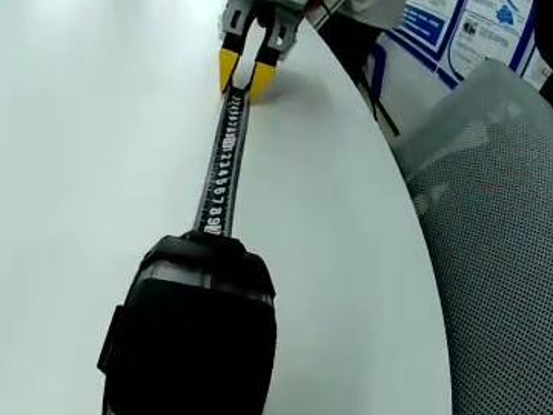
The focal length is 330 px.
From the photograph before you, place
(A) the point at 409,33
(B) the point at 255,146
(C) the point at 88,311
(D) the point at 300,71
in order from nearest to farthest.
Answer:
(C) the point at 88,311
(B) the point at 255,146
(D) the point at 300,71
(A) the point at 409,33

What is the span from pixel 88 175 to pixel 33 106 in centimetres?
14.0

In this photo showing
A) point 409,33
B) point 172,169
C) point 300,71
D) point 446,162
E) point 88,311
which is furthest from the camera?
point 409,33

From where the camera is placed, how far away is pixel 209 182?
0.758 ft

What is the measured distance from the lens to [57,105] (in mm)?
257

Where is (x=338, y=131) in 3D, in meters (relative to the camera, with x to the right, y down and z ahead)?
(0.070, -0.083, 0.344)

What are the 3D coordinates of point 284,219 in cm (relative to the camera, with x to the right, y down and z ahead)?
(0.6, 0.8, 22.8)

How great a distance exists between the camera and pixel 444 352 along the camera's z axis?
19.6 centimetres

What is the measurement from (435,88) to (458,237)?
89.14 inches

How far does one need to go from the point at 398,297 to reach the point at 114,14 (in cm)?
67.4

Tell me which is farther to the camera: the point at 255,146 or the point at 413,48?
the point at 413,48

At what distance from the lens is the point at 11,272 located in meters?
0.138

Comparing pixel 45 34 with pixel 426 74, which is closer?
pixel 45 34

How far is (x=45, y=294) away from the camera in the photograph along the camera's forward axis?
0.453 feet

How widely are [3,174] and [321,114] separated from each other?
1.046ft

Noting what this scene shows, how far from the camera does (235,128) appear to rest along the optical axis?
0.939 feet

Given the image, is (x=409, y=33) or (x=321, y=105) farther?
(x=409, y=33)

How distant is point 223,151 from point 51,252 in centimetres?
15.2

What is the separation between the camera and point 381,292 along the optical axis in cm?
21.2

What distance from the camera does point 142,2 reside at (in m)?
0.624

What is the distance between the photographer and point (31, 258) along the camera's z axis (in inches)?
5.84

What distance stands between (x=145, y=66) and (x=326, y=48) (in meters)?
0.394

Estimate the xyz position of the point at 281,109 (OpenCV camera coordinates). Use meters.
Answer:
(0.009, -0.104, 0.340)
